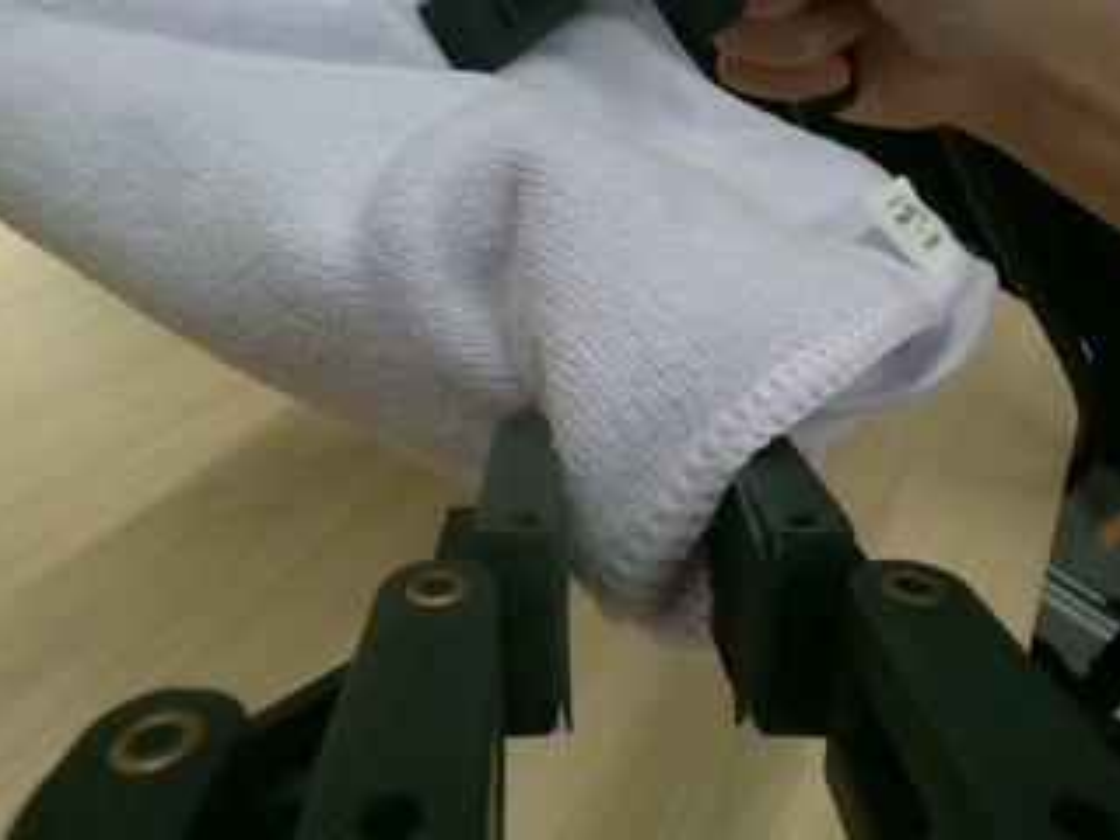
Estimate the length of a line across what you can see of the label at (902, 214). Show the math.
True span ≈ 2.0 cm
Opposite edges: (877, 189), (946, 259)
Apparent span = sqrt((946 - 877)^2 + (259 - 189)^2) = 98 px
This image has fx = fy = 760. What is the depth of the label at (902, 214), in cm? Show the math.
Depth = focal length * true span / apparent span = 760 * 2.0 / 98 = 15.5 cm
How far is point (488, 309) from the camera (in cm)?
10.9
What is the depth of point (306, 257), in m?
0.11
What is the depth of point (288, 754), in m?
0.06
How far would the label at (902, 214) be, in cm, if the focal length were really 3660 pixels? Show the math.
Depth = focal length * true span / apparent span = 3660 * 2.0 / 98 = 74.7 cm
